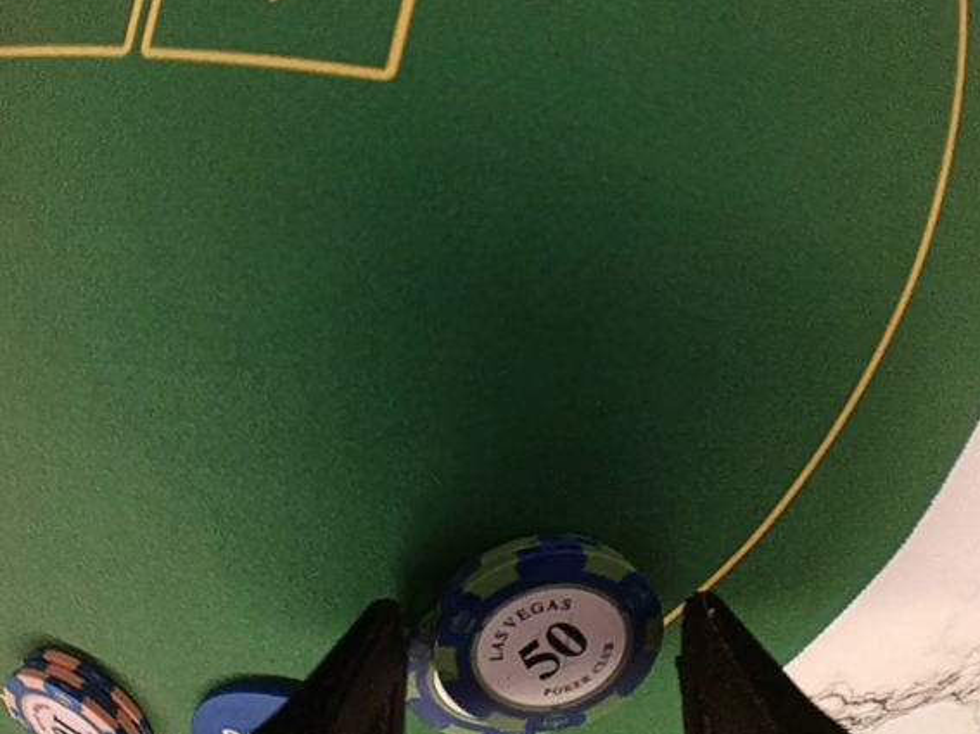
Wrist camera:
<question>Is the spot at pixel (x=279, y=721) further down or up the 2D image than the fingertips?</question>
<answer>In the 2D image, the spot at pixel (x=279, y=721) appears further down.</answer>
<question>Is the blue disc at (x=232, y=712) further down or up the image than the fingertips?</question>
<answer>In the image, the blue disc at (x=232, y=712) appears further down.</answer>
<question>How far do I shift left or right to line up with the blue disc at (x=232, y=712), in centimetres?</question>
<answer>6.6 centimetres to the left or so.</answer>
